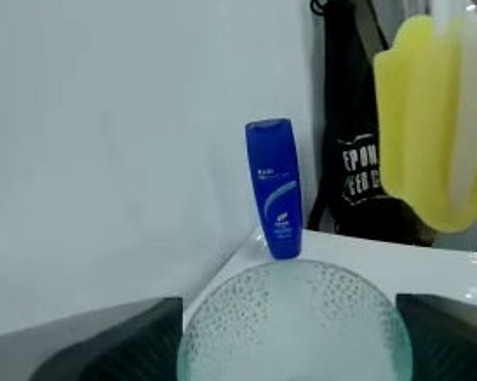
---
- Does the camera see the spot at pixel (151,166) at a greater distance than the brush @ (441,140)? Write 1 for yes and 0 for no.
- 1
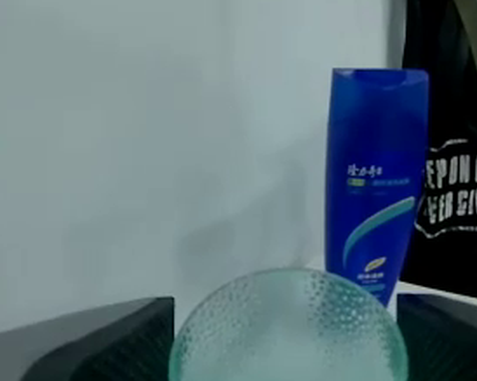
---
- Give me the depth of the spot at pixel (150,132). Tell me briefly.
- About 4.7 in.
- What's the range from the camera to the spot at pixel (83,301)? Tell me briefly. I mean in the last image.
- Maybe 4.2 in.
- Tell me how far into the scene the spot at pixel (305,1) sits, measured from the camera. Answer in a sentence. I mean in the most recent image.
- I'd say 7.2 in.
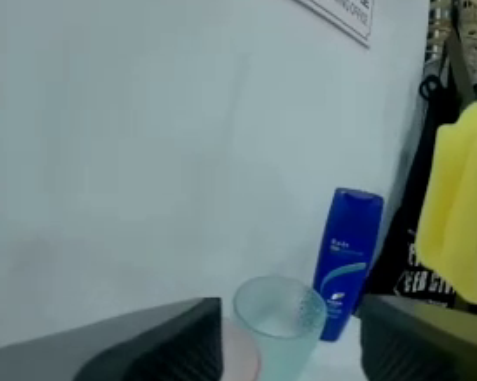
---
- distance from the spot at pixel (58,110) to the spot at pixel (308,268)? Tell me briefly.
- Close to 13.4 in.
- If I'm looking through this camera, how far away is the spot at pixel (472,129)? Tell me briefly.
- Depth: 3.6 in.
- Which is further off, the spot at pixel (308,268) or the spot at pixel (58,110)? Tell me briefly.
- The spot at pixel (308,268), by depth.
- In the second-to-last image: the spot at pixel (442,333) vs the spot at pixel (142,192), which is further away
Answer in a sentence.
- The spot at pixel (142,192) lies farther out.
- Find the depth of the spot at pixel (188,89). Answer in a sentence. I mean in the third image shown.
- That's 7.8 in.
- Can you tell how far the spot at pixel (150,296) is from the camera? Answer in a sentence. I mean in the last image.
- The depth is 8.9 in.
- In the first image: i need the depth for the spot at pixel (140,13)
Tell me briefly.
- About 8.8 in.
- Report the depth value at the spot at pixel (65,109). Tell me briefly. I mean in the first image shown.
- 7.7 in, roughly.
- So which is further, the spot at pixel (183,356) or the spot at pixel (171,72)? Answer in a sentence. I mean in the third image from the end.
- The spot at pixel (171,72) lies farther out.
